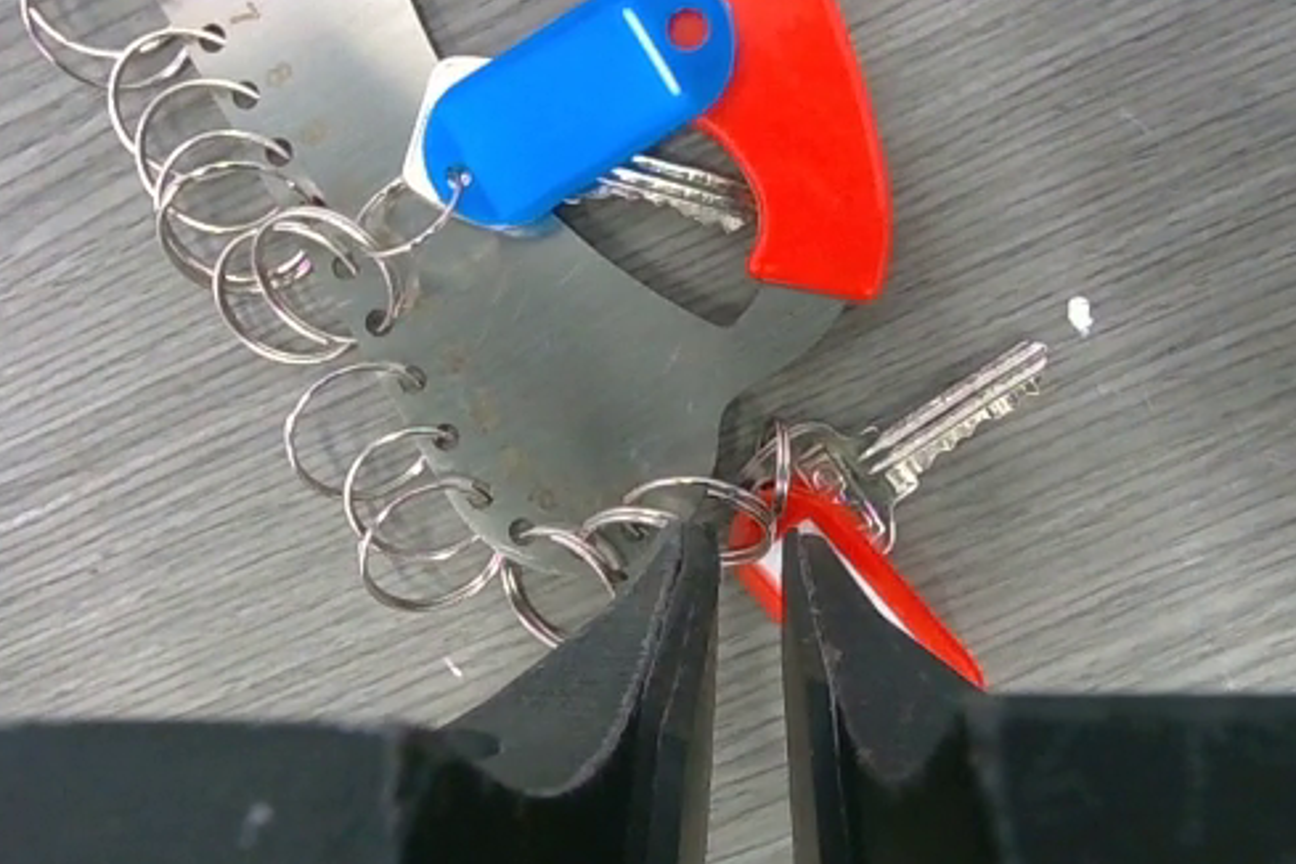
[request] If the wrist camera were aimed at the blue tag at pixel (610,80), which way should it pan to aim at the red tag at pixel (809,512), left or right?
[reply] right
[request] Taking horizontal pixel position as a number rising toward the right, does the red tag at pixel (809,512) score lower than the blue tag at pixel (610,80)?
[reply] no
